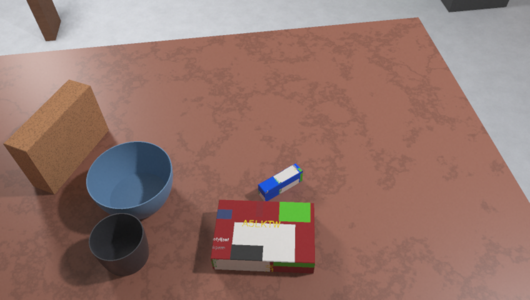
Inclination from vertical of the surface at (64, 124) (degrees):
0
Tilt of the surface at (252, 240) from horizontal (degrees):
0
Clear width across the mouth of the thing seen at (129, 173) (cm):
11.0
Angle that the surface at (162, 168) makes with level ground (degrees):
68
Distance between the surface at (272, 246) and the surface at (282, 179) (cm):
10.6
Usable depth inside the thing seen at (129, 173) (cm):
5.2
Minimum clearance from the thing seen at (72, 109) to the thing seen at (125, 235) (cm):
12.4
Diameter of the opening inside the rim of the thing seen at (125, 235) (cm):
6.3
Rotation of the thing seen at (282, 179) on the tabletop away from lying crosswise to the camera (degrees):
34
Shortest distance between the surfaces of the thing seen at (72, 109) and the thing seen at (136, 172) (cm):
5.8
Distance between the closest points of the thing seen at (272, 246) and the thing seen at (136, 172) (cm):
6.8
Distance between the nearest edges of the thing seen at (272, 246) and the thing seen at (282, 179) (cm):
1.6
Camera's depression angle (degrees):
50
